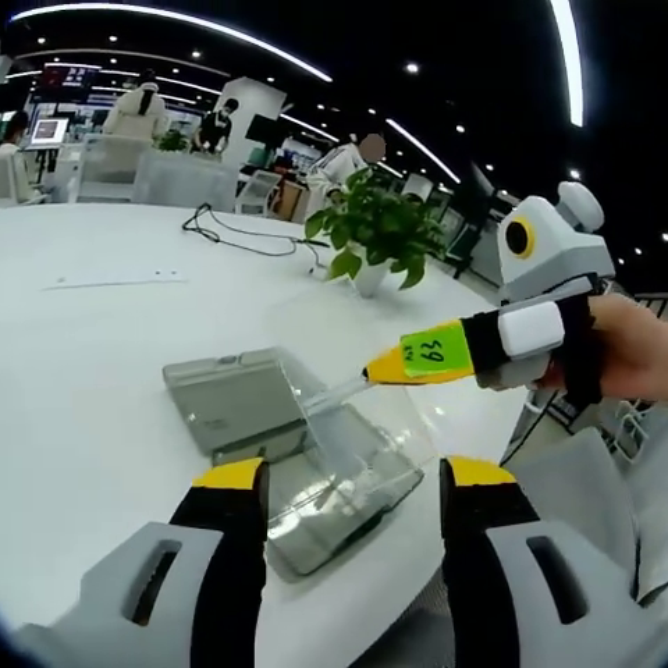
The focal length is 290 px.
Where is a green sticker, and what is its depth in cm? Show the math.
Pixel: (433, 351)
Opposite edges: (402, 359), (466, 346)
Size in pixels = √((466 − 402)² + (359 − 346)²) = 65 px
Actual size ≈ 3.0 cm
Depth = focal length × actual size ÷ size in pixels = 290 × 3.0 ÷ 65 = 13.4 cm
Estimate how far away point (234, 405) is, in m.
0.26
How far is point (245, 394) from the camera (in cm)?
28.6
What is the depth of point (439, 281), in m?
1.48
